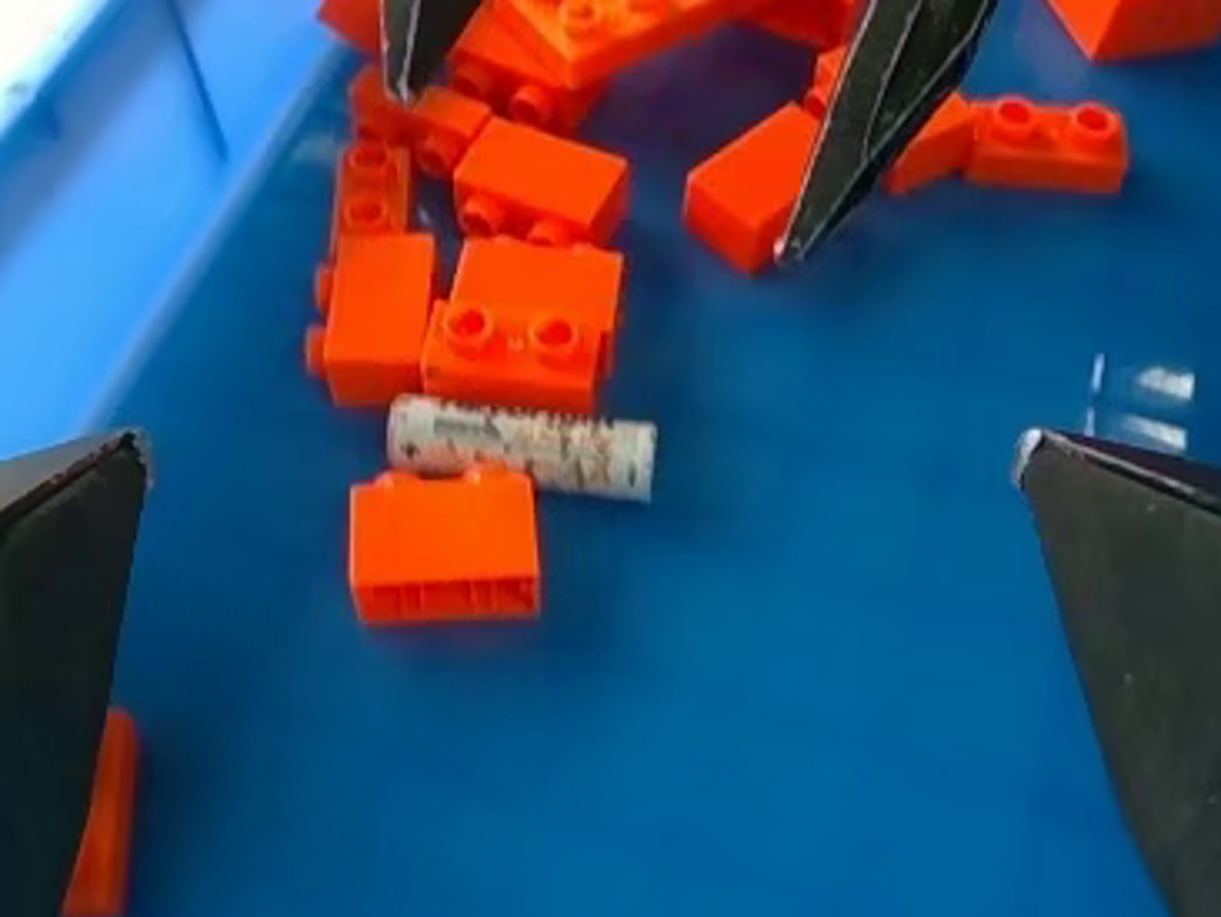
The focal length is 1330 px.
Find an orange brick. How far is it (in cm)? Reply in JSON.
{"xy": [438, 548], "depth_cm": 20.5}
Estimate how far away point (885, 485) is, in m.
0.23
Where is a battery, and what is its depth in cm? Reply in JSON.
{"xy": [432, 438], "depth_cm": 21.8}
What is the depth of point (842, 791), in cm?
19.7
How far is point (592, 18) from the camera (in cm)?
25.5
